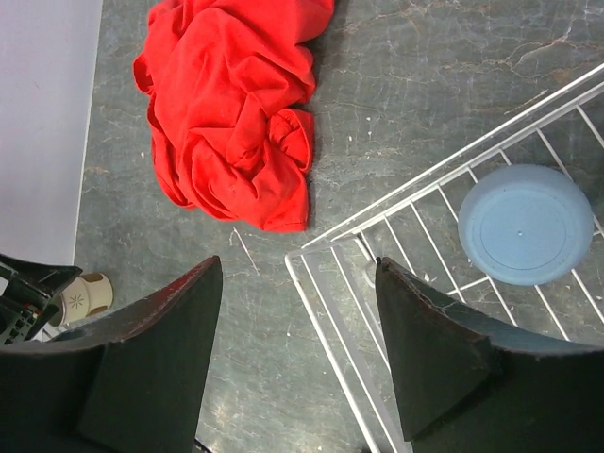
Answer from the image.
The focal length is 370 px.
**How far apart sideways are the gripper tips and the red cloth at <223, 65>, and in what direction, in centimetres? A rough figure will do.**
8 centimetres to the left

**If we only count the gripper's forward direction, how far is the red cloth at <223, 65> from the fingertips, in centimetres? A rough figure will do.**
around 32 centimetres

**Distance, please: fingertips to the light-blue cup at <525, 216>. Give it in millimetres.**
around 115 millimetres

